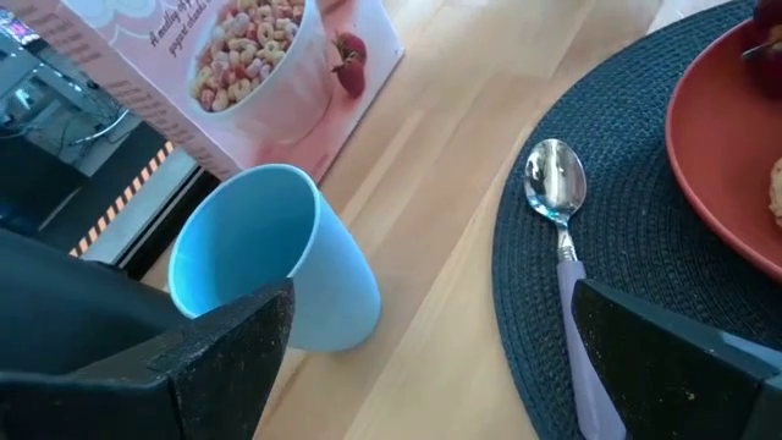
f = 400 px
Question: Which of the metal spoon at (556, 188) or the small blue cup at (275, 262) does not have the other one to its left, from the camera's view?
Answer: the small blue cup

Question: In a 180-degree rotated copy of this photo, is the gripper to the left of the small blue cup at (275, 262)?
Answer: yes

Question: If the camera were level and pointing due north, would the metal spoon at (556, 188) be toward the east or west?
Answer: east

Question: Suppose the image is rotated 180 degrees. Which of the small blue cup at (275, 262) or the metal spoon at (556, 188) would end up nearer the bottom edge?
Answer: the metal spoon

